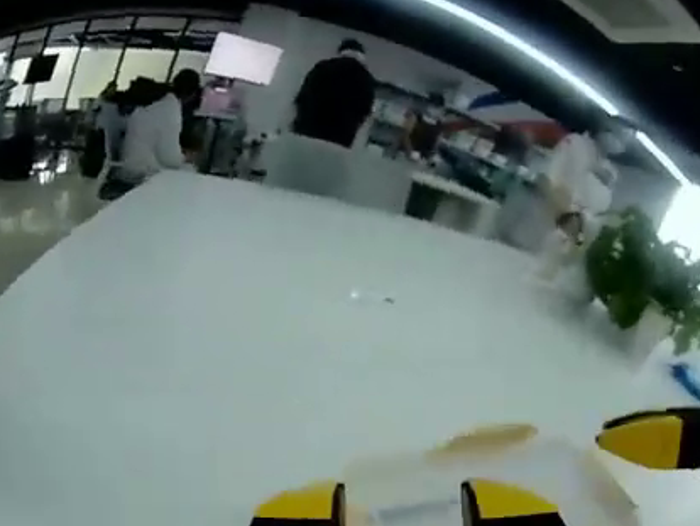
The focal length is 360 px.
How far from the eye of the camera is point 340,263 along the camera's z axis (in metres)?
0.57

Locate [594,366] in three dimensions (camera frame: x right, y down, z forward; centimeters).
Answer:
(39.4, 15.8, 46.4)

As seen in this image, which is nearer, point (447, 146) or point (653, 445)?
point (653, 445)

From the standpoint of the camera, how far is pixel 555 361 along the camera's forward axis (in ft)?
1.47

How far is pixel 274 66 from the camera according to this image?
2.44m

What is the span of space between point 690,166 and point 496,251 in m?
4.77

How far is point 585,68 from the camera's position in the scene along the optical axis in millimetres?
2807

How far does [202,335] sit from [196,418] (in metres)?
0.10

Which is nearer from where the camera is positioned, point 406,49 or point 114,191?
point 114,191

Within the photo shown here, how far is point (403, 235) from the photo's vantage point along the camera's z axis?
2.827 feet

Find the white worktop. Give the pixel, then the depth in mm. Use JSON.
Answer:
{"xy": [159, 349], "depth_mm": 283}

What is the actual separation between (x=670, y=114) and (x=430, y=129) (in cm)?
287.0

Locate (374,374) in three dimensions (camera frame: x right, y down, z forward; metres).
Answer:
(0.022, 0.106, 0.328)

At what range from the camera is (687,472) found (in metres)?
0.24

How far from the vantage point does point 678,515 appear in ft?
0.57

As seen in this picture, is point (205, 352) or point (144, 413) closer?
point (144, 413)

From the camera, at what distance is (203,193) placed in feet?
2.56

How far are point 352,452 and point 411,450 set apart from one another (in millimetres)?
48
